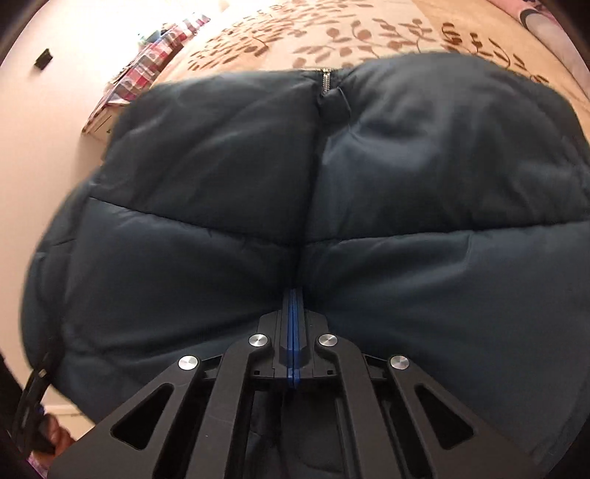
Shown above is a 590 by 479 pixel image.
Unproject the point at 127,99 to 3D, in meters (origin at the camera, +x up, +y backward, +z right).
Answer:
(0.810, -0.832, -0.950)

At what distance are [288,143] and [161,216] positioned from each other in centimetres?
7.8

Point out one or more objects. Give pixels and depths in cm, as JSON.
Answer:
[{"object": "dark blue puffer jacket", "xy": [229, 177], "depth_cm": 10.4}]

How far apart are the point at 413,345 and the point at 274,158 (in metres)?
0.11

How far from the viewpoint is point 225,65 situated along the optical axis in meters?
0.28

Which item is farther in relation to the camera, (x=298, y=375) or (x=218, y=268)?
(x=218, y=268)

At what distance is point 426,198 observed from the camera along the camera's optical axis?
0.266 ft

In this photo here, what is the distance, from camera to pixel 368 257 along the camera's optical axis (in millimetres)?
91

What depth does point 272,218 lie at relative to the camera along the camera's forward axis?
10.7cm

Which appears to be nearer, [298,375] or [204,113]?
[298,375]

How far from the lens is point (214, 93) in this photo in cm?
11.5

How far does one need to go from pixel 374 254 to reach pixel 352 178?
3.7 cm

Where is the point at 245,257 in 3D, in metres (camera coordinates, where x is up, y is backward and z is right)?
(-0.007, -0.105, -0.023)

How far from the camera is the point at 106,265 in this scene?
0.10 meters

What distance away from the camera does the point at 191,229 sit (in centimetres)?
10.3

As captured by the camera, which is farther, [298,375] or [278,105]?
[278,105]

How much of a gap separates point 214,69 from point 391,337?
43.5cm

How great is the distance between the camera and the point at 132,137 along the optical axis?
111 mm
